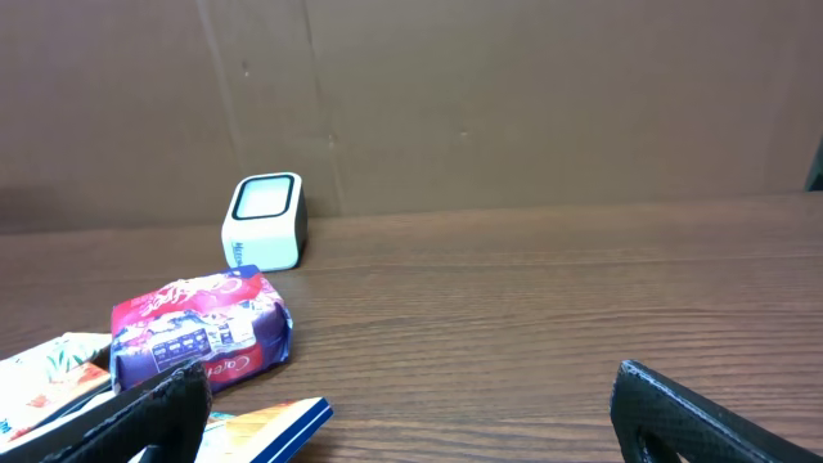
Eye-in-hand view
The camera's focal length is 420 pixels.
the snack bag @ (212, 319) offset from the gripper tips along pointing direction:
19.2 cm
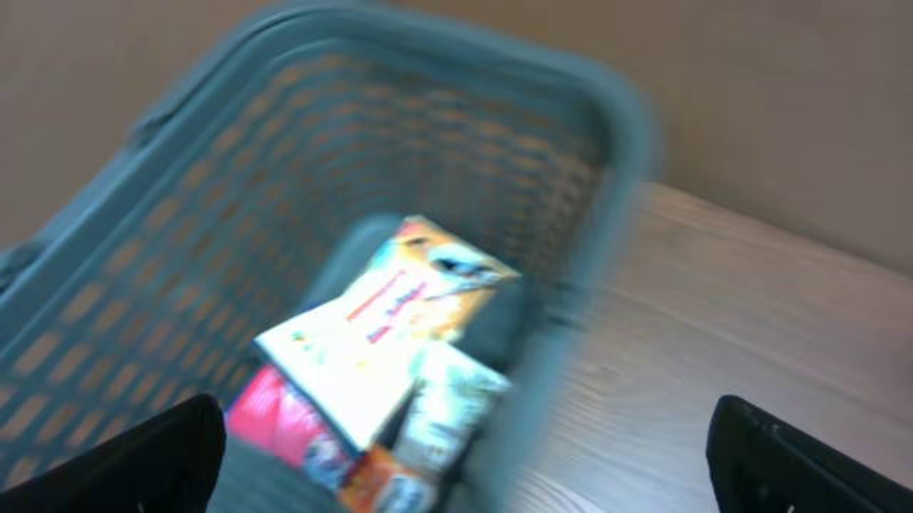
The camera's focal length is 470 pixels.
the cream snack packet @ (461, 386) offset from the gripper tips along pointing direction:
26.0 cm
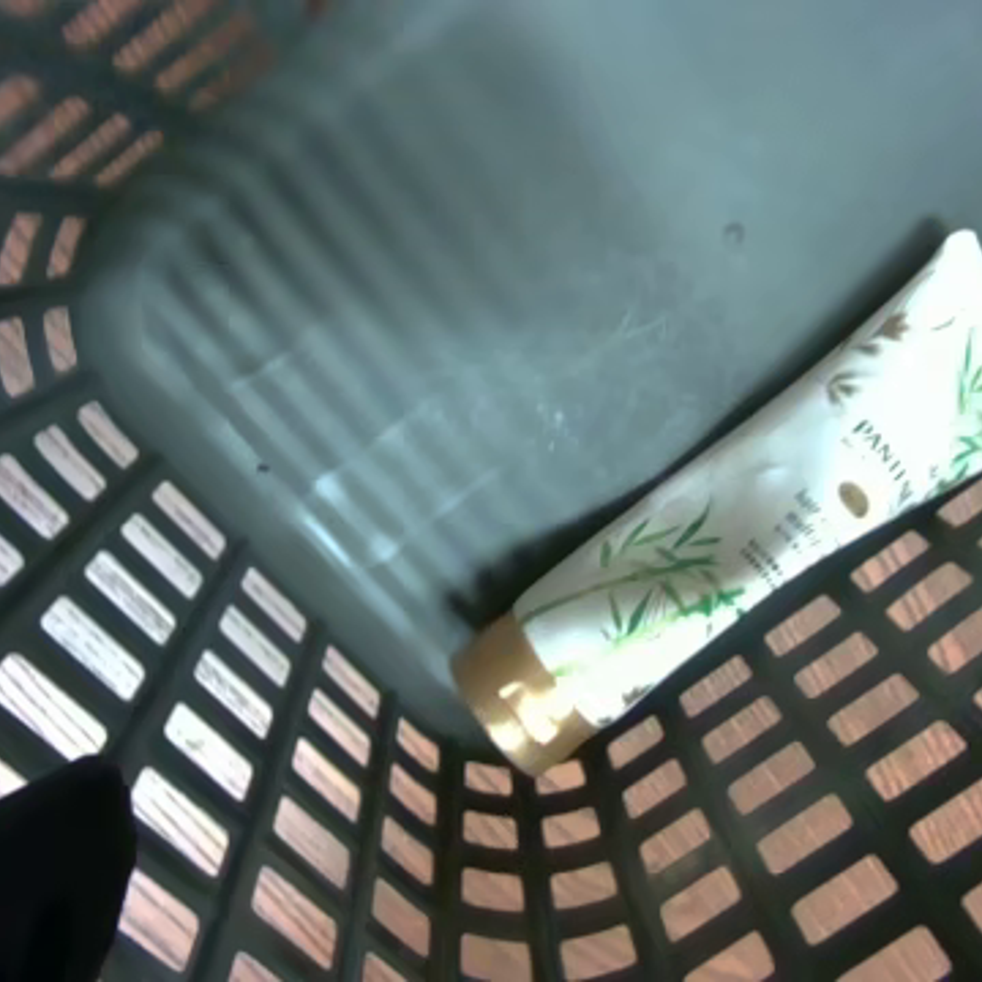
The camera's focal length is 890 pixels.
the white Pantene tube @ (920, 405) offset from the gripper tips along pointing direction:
18.1 cm
